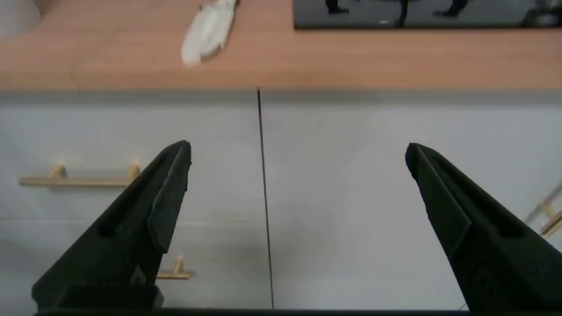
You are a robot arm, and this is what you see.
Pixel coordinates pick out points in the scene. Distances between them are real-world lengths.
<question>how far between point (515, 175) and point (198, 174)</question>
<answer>approx. 16.0 in</answer>
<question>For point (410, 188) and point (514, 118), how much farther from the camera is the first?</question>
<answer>approx. 3.7 in</answer>
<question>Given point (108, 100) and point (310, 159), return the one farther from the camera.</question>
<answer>point (310, 159)</answer>
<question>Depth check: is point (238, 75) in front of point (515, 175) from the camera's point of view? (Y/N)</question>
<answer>Y</answer>
